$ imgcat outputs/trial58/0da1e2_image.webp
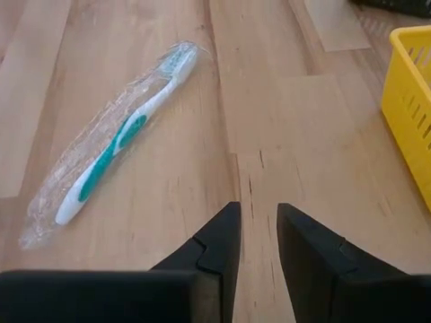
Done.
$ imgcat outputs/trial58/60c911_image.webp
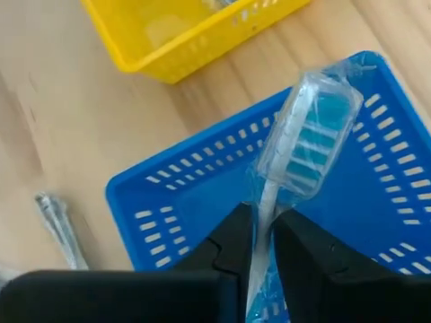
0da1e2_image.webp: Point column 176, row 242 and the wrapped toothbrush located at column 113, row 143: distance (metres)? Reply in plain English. The direct distance between point column 176, row 242 and the wrapped toothbrush located at column 113, row 143 works out to 0.079 metres.
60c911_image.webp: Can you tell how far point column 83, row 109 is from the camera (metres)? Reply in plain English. From where the picture was taken, point column 83, row 109 is about 0.227 metres away.
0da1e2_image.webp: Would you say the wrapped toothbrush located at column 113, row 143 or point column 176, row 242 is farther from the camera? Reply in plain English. Ranking the wrapped toothbrush located at column 113, row 143 and point column 176, row 242 by depth, the farther comes out as the wrapped toothbrush located at column 113, row 143.
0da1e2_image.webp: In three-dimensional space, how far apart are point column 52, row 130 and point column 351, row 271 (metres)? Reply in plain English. The real-world distance between point column 52, row 130 and point column 351, row 271 is approximately 0.224 metres.
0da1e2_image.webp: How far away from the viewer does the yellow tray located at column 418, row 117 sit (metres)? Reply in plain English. The distance from the camera to the yellow tray located at column 418, row 117 comes out to 0.155 metres.
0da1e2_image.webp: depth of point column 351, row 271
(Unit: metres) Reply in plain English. The z-distance from the camera to point column 351, row 271 is 0.057 metres.
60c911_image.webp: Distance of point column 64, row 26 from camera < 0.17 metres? no
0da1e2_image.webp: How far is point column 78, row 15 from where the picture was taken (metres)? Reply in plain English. The photo places point column 78, row 15 at a depth of 0.293 metres.
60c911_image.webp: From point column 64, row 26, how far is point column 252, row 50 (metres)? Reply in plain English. The actual distance between point column 64, row 26 and point column 252, row 50 is close to 0.153 metres.
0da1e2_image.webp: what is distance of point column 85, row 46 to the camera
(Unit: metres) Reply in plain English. Along the camera's viewing axis, point column 85, row 46 is 0.269 metres out.
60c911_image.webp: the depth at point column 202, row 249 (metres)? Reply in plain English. Point column 202, row 249 has a depth from the camera of 0.069 metres.
